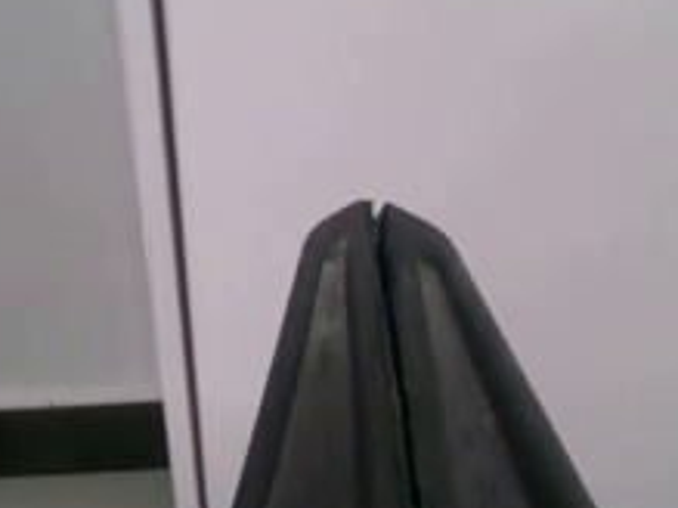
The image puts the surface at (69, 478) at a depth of 72.4 centimeters.
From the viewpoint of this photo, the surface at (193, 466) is 37.3 centimeters away.
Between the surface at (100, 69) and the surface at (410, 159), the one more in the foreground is the surface at (410, 159).
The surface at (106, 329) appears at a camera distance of 66.8 centimeters.
